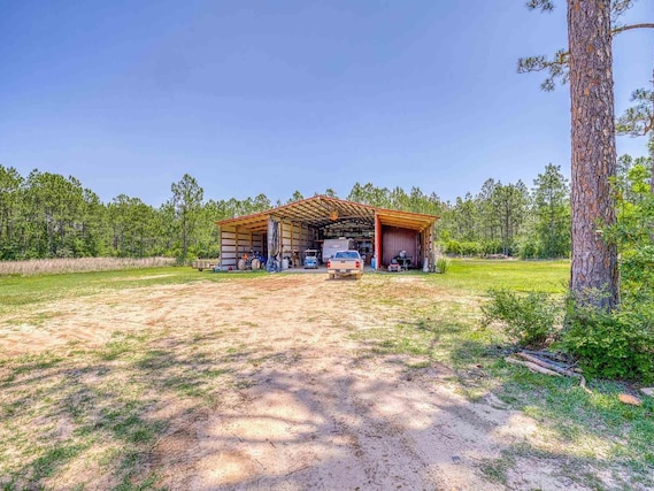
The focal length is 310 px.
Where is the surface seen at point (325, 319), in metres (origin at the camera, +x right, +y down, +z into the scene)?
(-0.01, 1.42, 6.01)

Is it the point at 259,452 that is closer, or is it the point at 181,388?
the point at 259,452

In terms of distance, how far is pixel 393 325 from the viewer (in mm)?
5398

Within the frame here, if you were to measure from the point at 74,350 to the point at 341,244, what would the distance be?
67.4ft

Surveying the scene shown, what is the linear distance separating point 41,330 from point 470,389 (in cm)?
671

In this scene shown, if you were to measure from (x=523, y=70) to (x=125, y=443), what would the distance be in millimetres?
8113

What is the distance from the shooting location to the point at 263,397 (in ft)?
9.31

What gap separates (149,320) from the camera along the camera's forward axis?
242 inches

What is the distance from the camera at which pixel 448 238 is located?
46.1 m

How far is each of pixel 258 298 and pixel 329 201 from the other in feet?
35.0

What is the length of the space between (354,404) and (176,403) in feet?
5.14

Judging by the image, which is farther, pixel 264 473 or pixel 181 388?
pixel 181 388

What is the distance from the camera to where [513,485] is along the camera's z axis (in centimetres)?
163

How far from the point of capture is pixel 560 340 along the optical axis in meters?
3.71

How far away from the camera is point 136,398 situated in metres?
2.88

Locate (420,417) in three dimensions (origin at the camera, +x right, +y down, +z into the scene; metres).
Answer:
(0.73, 1.35, 2.42)

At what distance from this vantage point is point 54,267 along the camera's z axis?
1876 centimetres

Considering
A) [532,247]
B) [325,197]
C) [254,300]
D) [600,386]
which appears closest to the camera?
[600,386]

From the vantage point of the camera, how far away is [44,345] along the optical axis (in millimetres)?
4603

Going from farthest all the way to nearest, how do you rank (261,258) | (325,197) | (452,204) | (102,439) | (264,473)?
(452,204), (261,258), (325,197), (102,439), (264,473)

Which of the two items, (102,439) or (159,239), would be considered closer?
(102,439)

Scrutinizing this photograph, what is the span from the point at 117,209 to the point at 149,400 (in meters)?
47.3

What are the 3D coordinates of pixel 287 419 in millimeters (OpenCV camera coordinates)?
(-303, 1360, 2439)
